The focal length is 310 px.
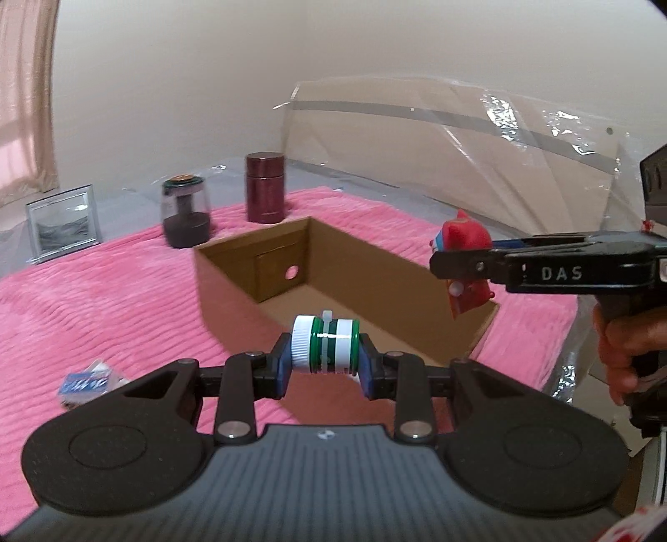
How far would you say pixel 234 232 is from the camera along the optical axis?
0.750 m

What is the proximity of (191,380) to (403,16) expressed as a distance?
1.504m

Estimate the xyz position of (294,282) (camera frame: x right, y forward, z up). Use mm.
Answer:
(-53, 552, -30)

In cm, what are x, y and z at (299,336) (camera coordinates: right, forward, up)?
(-1.2, 13.9, -3.2)

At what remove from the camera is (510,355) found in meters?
0.423

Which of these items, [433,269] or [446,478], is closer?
[446,478]

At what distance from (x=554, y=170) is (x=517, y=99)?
0.271m

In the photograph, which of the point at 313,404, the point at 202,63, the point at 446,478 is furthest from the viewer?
the point at 202,63

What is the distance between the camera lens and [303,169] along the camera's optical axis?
1521 millimetres

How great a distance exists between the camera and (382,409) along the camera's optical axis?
8.04 inches

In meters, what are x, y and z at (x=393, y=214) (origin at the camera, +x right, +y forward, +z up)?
(0.208, 0.925, 0.153)

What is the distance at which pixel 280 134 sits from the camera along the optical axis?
1.644 metres

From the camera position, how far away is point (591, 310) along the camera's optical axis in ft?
2.082

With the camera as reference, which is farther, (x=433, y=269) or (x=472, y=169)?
(x=472, y=169)

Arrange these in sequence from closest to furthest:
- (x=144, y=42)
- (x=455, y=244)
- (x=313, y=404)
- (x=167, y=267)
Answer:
(x=455, y=244) → (x=313, y=404) → (x=167, y=267) → (x=144, y=42)

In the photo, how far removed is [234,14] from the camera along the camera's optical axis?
1.139 m

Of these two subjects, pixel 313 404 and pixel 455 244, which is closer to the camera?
pixel 455 244

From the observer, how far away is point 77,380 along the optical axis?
276 mm

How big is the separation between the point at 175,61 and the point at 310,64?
2.405ft

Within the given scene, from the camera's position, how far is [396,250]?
70.9cm

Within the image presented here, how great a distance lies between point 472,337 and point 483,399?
13.19 inches

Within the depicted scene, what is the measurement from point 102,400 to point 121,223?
0.957 meters

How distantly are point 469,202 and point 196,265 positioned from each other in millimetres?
966
